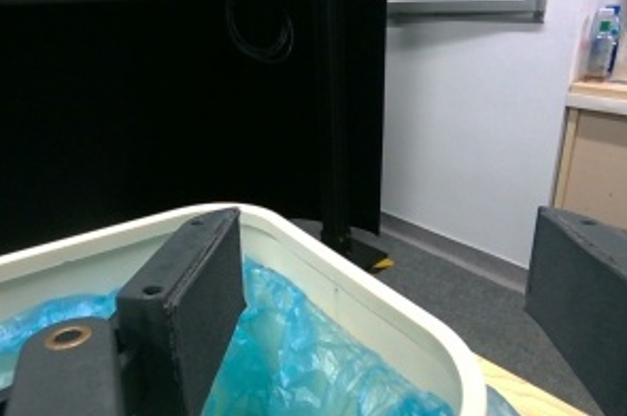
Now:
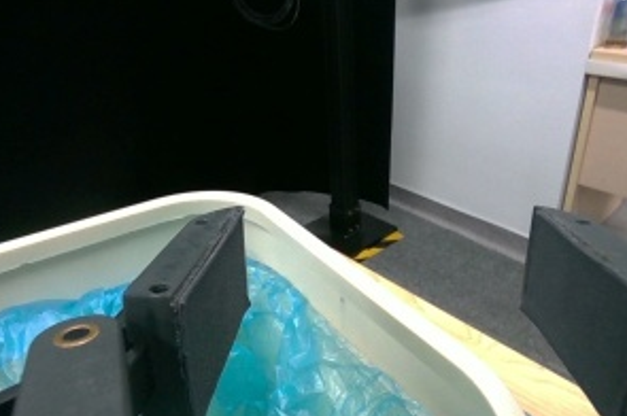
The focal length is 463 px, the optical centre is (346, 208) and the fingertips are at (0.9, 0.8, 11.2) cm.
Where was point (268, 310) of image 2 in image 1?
[271, 306]
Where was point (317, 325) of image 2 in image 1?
[315, 314]
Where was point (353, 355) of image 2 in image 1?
[346, 337]
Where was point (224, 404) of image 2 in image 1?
[230, 390]
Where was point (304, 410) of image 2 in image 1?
[303, 387]
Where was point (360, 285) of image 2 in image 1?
[353, 275]
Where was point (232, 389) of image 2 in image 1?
[238, 377]
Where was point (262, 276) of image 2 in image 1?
[267, 277]
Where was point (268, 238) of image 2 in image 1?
[272, 243]
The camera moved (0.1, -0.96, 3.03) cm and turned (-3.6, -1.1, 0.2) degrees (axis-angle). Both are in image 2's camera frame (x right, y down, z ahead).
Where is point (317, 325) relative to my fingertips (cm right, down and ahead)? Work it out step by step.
In image 1: (315, 314)
Lens distortion: small
Corrected for the turn = (315, 314) rotated by (3.6, 1.1, -0.2) degrees = (325, 284)
Parallax in y = 284 - 325 = -41 px
Pixels from centre = 284 - 208 = 76 px
Depth = (focal length × move down - pixels from centre × move ahead) / parallax = (463 × (-0.96) - 76 × 3.03) / (-41) = (-444.48 - 230.28) / (-41) = -674.76 / (-41) = 16.5 cm
Right of the camera = (x - centre x) × depth / focal length = (317 - 346) × 16.5 / 463 = -1.0 cm
Down from the camera = (y - centre y) × depth / focal length = (325 - 208) × 16.5 / 463 = 4.2 cm
Offset = (right, down, depth) - fingertips = (-1.0, 4.2, 16.5) - (0.9, 0.8, 11.2) = (-1.9, 3.4, 5.3) cm
Is that point where the fingertips would close? no
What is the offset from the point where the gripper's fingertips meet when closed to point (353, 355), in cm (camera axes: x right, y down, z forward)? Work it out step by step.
In image 1: (346, 337)
Lens distortion: small
Corrected for the turn = (346, 337) rotated by (3.6, 1.1, -0.2) degrees = (355, 306)
Parallax in y = 306 - 355 = -49 px
Pixels from centre = 306 - 208 = 98 px
Depth = (focal length × move down - pixels from centre × move ahead) / parallax = (463 × (-0.96) - 98 × 3.03) / (-49) = (-444.48 - 296.94) / (-49) = -741.42 / (-49) = 15.1 cm
Right of the camera = (x - centre x) × depth / focal length = (353 - 346) × 15.1 / 463 = 0.2 cm
Down from the camera = (y - centre y) × depth / focal length = (355 - 208) × 15.1 / 463 = 4.8 cm
Offset = (right, down, depth) - fingertips = (0.2, 4.8, 15.1) - (0.9, 0.8, 11.2) = (-0.7, 4.0, 3.9) cm
Is that point where the fingertips would close? no
